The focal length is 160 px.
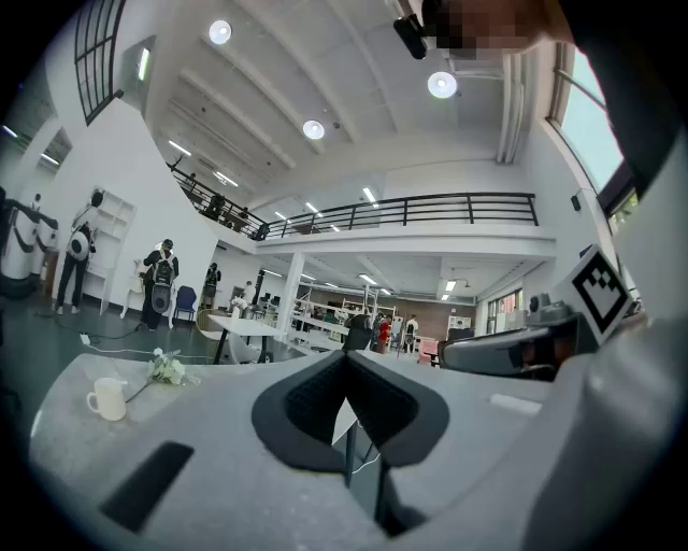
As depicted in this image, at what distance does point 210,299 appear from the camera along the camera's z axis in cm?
479.5

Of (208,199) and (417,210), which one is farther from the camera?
(208,199)

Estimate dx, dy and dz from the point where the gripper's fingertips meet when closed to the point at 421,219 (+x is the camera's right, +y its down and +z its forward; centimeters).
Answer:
(158.1, -114.3, 296.1)

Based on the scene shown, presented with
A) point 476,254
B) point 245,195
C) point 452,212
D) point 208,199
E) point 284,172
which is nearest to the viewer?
point 476,254

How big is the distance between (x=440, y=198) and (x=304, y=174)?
5.063 m

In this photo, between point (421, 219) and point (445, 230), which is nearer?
point (445, 230)

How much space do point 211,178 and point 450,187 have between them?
921.5 centimetres

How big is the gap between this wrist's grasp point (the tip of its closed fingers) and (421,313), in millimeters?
7615

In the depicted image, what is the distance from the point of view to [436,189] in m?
3.129

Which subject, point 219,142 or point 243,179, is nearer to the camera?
point 219,142

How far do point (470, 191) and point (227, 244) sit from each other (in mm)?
7205

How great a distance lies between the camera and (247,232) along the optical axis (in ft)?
19.023

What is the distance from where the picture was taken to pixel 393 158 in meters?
3.970

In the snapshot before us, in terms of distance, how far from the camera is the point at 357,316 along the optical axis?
196.2 centimetres

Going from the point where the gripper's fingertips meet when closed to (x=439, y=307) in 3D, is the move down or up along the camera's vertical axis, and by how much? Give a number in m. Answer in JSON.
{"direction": "down", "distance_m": 1.500}

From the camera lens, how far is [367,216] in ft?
12.178

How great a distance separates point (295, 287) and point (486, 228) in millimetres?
4350

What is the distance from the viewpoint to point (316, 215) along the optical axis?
16.517ft

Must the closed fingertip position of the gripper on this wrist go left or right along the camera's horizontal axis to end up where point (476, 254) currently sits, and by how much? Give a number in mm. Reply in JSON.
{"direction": "right", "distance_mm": 2195}

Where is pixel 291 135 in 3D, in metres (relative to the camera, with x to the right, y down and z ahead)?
(-1.912, -4.944, 4.670)

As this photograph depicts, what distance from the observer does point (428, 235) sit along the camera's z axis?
2.629 metres

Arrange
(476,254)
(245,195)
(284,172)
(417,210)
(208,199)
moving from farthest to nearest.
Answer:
(245,195)
(284,172)
(208,199)
(417,210)
(476,254)

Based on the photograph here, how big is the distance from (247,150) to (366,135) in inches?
182.00

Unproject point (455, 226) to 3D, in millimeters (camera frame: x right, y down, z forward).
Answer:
(1902, -781, 2426)

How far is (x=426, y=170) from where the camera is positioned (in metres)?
3.443

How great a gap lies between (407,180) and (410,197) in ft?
2.351

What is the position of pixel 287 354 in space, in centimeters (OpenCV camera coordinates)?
(-122.0, 176.7, 312.8)
